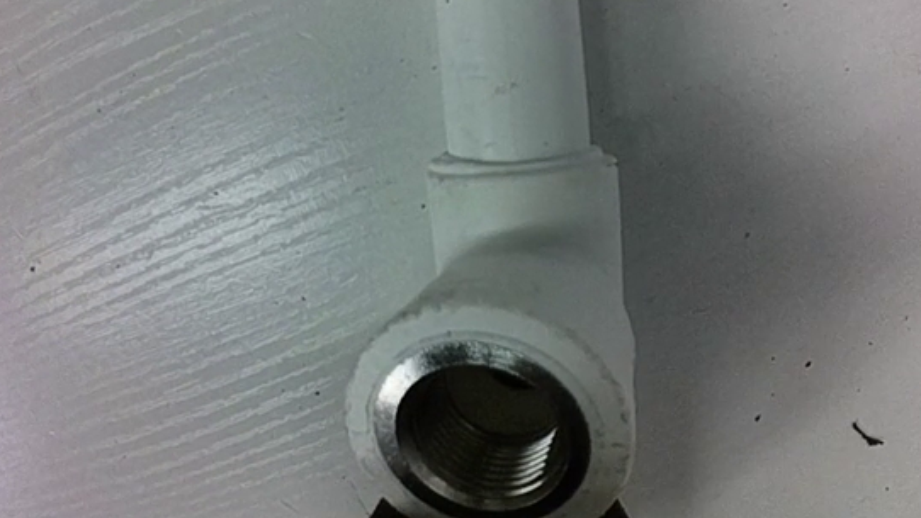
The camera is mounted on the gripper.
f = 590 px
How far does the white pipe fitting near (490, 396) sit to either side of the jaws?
left by 4 mm

